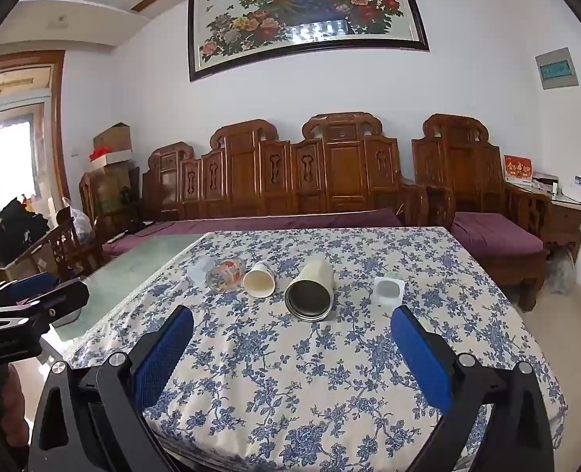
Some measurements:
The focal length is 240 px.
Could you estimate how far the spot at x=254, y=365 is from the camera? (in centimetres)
36
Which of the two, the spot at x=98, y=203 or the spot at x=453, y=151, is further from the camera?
spot at x=98, y=203
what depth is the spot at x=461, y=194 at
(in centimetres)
128
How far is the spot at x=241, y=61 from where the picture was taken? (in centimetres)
145
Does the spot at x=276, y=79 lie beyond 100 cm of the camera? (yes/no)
yes
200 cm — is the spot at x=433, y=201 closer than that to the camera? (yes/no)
yes
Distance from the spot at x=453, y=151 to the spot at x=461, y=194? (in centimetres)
29
